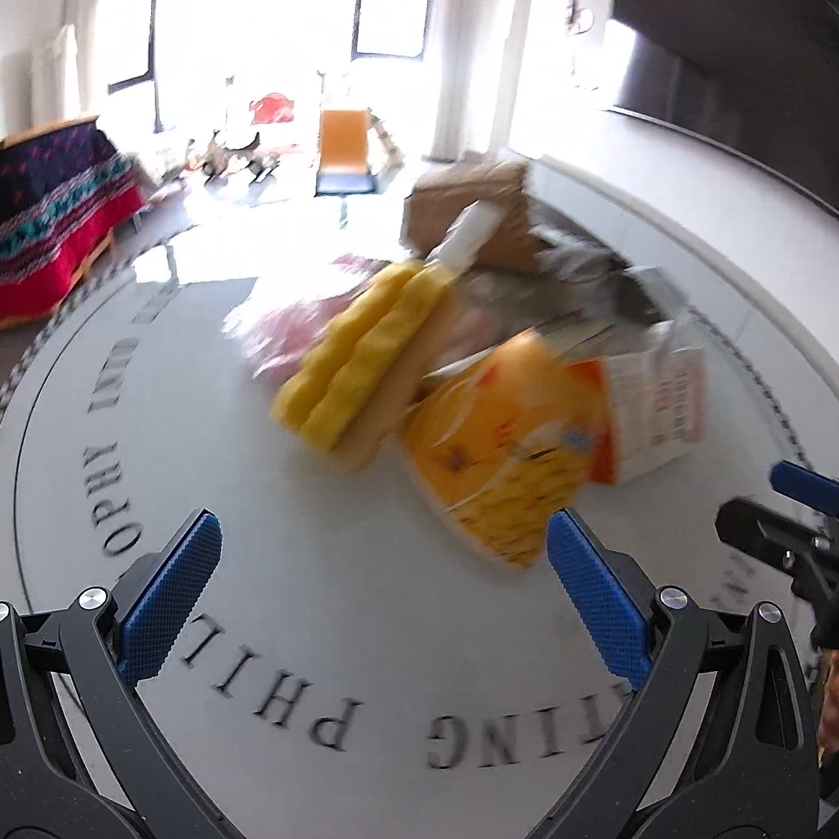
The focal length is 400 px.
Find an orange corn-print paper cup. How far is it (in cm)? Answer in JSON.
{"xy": [506, 472], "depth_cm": 15.9}
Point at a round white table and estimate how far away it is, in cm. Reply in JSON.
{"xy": [319, 620], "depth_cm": 14.9}
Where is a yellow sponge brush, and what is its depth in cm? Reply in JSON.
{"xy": [364, 362], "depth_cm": 17.1}
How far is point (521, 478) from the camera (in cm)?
15.7
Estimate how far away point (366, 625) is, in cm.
15.0
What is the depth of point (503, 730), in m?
0.12
